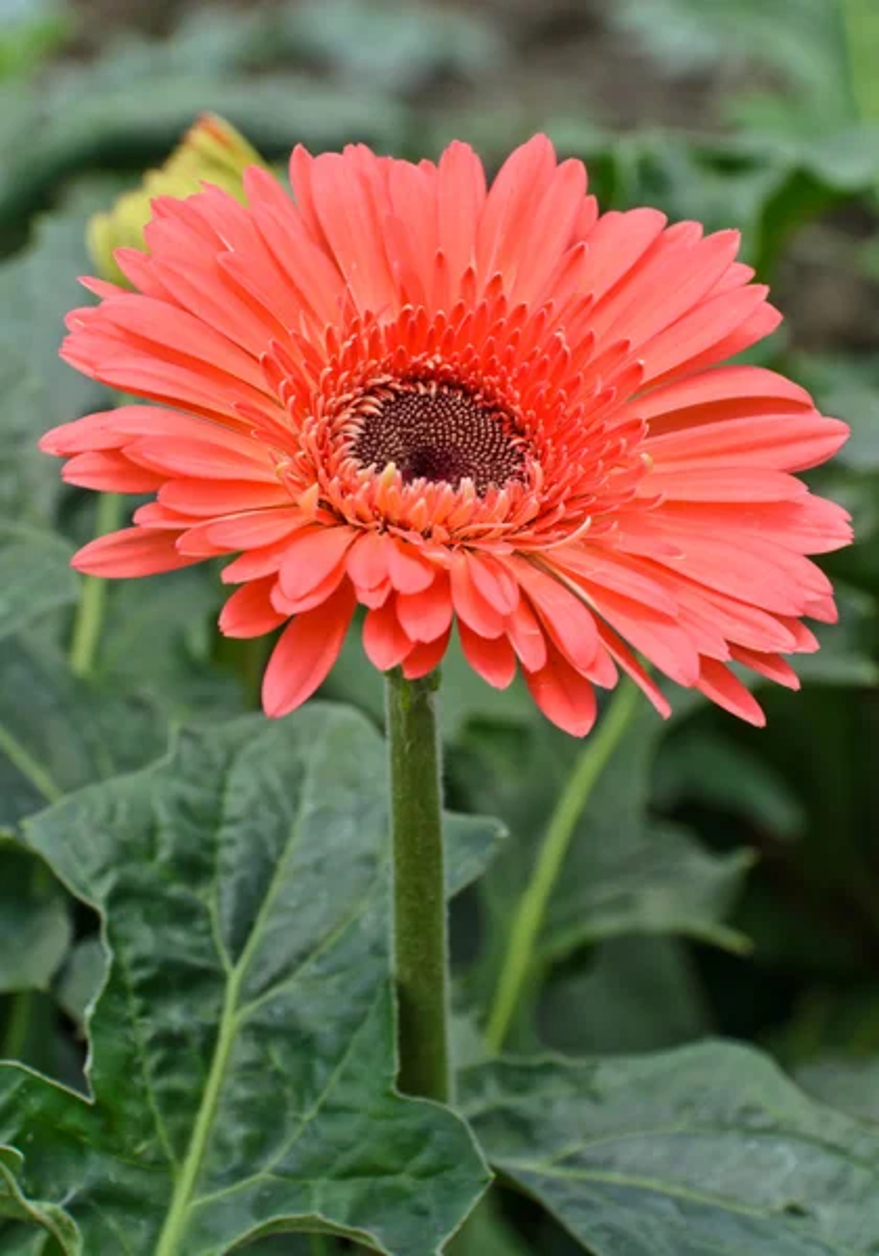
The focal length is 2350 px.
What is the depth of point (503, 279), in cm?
30.2
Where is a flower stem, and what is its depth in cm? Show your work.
Pixel: (417, 888)
Edges: (396, 670), (425, 1097)
Apparent span = √((425 − 396)² + (1097 − 670)²) = 428 px
Physical span ≈ 5.3 cm
Depth = focal length × physical span ÷ apparent span = 2350 × 5.3 ÷ 428 = 29.1 cm
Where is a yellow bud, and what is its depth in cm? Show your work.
Pixel: (172, 181)
Edges: (93, 254), (239, 132)
Apparent span = √((239 − 93)² + (254 − 132)²) = 190 px
Physical span ≈ 2.9 cm
Depth = focal length × physical span ÷ apparent span = 2350 × 2.9 ÷ 190 = 35.9 cm
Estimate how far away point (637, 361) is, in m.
0.295
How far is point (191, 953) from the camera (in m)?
0.315
